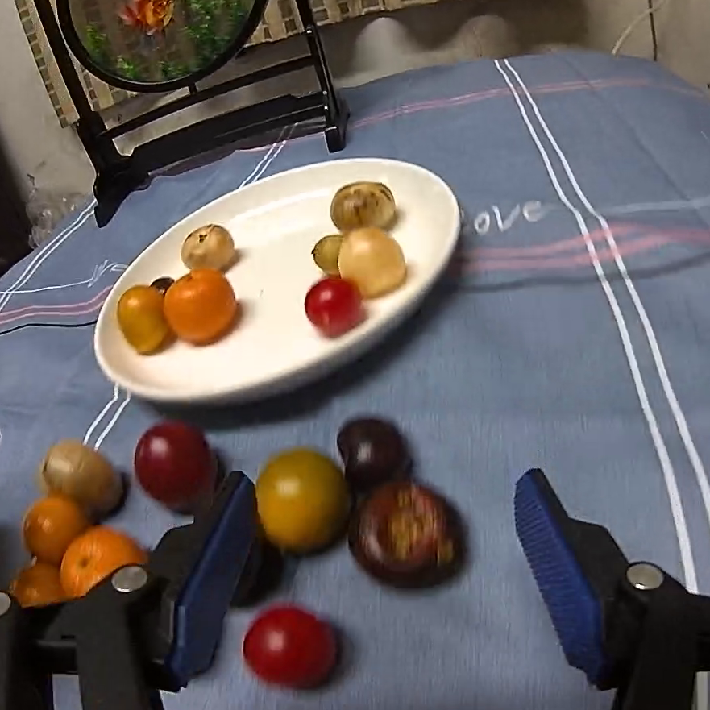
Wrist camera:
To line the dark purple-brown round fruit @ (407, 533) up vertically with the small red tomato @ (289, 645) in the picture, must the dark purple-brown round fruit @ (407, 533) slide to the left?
Yes.

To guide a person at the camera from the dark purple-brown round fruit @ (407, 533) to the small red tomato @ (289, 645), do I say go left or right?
Left.

